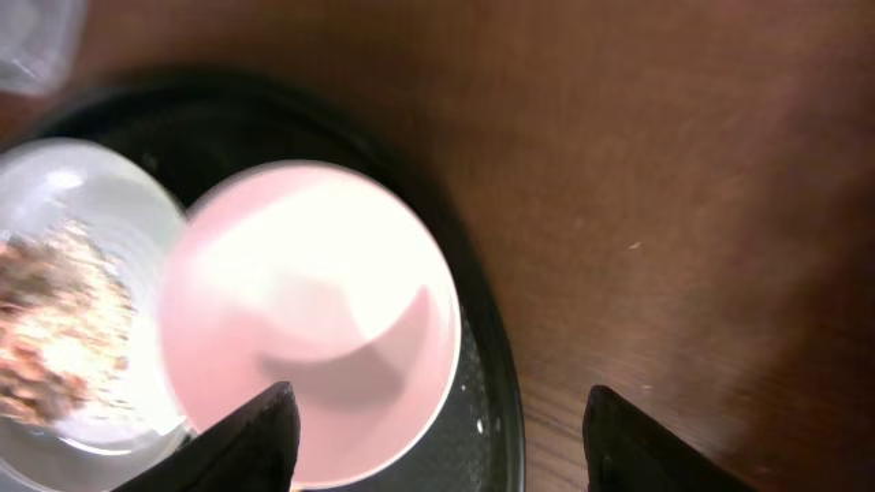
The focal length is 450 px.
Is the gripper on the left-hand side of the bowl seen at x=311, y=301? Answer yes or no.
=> no
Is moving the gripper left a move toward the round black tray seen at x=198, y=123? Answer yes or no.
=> yes
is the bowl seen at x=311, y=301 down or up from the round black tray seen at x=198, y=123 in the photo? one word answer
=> down
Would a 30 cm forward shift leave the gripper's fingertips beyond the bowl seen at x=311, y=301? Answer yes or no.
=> yes
